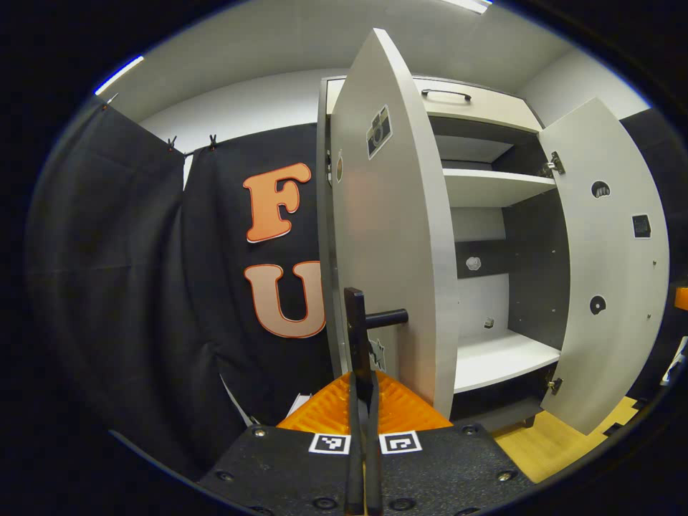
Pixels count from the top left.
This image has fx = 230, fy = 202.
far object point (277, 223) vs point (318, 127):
point (277, 223)
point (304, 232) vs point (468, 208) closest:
point (468, 208)
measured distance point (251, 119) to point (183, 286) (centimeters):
92
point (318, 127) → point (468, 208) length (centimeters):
51
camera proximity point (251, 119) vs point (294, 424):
point (294, 424)
